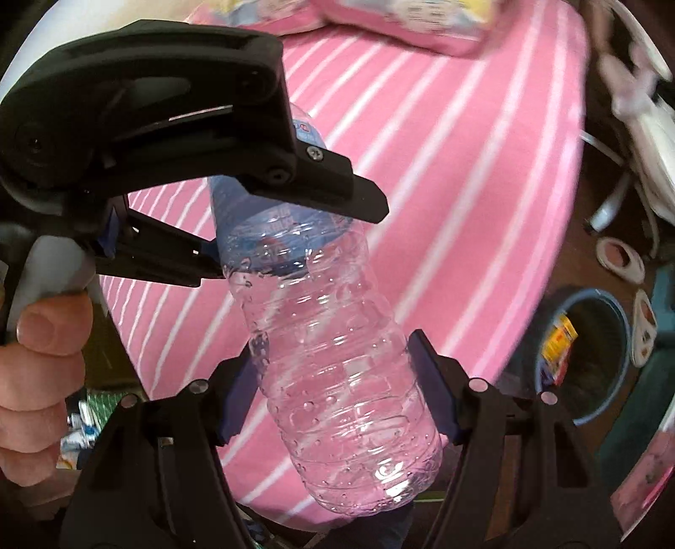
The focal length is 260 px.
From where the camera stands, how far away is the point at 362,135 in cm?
28.8

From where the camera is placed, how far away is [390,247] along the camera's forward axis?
24.9 centimetres

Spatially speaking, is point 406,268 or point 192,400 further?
point 406,268

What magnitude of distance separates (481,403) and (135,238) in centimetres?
15.7

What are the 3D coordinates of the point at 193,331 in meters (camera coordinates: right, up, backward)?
(-0.195, -0.082, -0.307)

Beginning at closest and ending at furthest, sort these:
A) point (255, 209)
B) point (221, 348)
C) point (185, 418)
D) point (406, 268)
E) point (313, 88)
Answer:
point (185, 418) → point (255, 209) → point (406, 268) → point (221, 348) → point (313, 88)

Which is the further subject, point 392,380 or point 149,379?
point 149,379

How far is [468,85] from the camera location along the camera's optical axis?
0.824 feet

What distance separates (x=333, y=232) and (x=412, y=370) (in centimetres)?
7.5

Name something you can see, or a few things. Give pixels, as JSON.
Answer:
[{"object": "patterned pillow", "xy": [401, 16]}, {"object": "blue-rimmed trash bin", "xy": [586, 354]}]

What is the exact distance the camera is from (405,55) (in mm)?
298

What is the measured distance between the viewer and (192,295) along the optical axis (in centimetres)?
32.0

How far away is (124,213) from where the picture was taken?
0.086 metres

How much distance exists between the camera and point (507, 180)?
221mm

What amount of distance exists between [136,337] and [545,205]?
630 mm

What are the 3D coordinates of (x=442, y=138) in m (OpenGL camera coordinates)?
(0.119, 0.150, -0.252)

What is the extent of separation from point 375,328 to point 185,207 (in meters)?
0.394

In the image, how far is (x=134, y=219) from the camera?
0.093 metres
